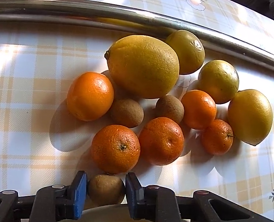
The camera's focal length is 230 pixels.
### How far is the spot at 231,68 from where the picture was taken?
232 millimetres

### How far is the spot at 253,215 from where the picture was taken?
71 millimetres

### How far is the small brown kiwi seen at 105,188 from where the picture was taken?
138 millimetres

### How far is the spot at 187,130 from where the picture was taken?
228 millimetres

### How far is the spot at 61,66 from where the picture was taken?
196 millimetres

